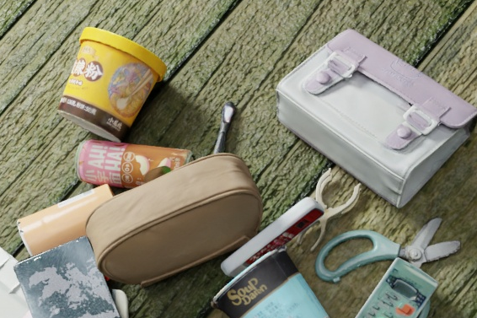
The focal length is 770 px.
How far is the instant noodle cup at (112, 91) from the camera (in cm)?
100.2
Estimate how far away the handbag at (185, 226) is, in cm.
91.0
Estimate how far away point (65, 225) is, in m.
0.934
